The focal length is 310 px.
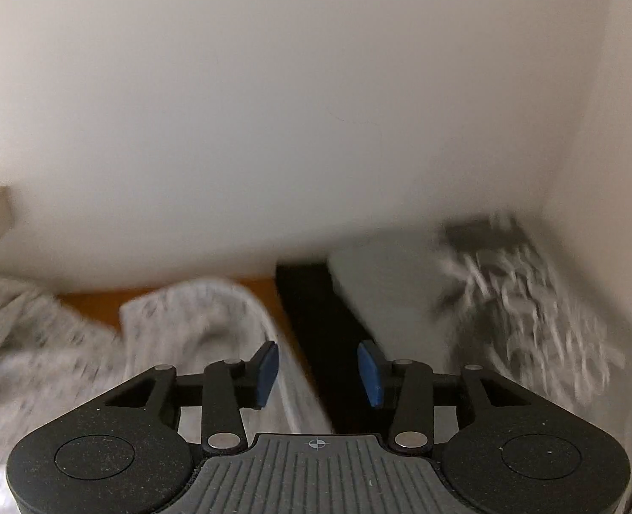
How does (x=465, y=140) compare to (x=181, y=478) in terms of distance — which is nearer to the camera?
(x=181, y=478)

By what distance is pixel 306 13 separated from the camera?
167mm

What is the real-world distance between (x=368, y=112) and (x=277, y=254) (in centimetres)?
13.7

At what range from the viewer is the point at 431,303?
0.192 metres

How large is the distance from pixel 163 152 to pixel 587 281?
0.383m

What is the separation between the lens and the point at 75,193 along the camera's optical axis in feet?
0.639

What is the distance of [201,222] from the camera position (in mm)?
243

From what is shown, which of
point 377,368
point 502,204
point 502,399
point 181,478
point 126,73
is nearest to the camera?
point 181,478

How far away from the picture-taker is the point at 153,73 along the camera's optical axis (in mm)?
166

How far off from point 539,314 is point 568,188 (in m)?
0.217

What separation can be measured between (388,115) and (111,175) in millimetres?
207

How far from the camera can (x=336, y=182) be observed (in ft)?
0.825

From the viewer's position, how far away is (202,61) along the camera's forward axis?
17.1 cm

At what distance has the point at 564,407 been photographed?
0.422 feet

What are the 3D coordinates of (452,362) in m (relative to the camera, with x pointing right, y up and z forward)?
(0.072, -0.054, 0.155)

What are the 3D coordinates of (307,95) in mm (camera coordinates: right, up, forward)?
(-5, 110, 204)

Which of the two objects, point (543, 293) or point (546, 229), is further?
point (546, 229)
